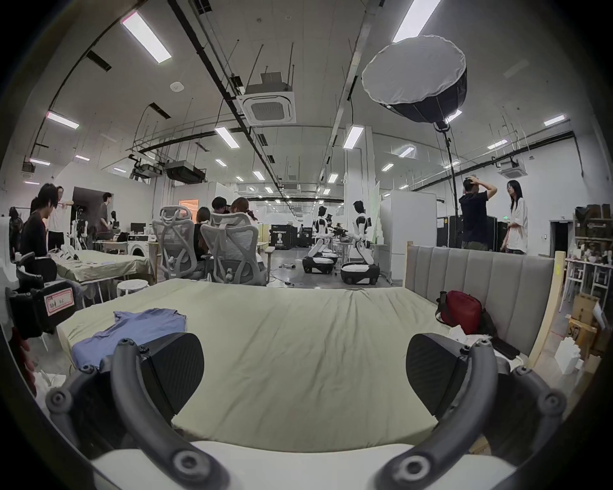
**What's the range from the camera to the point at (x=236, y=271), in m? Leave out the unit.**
1.46

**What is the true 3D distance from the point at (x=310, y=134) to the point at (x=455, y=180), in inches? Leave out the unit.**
245

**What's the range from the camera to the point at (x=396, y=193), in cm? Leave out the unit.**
305

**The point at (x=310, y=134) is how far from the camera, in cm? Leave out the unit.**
639

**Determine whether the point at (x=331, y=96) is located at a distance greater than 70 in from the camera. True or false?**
true

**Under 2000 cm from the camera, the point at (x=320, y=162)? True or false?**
true

